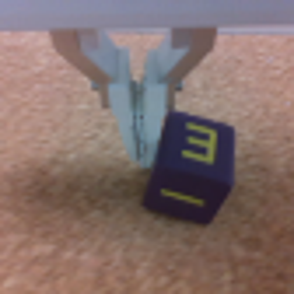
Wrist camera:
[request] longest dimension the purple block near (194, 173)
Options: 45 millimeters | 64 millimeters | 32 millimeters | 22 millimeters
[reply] 45 millimeters
